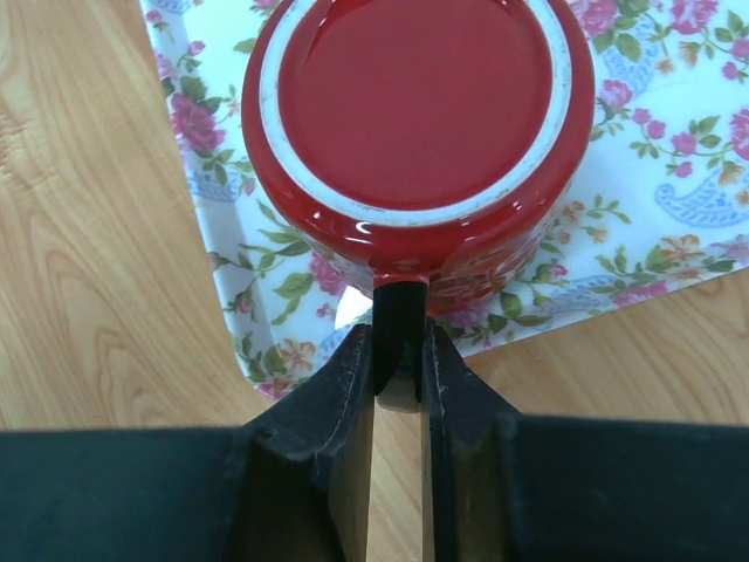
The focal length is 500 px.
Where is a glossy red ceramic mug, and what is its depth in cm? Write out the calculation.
Position in the image: (420, 98)
Endpoints: (249, 156), (582, 156)
Size in pixels = 582 − 249 = 333 px
Actual size ≈ 7.6 cm
Depth = focal length × actual size ÷ size in pixels = 500 × 7.6 ÷ 333 = 11.4 cm
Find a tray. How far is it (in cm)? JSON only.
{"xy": [741, 166], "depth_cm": 18.6}
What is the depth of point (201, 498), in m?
0.032
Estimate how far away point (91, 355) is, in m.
0.211
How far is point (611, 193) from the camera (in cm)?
19.0
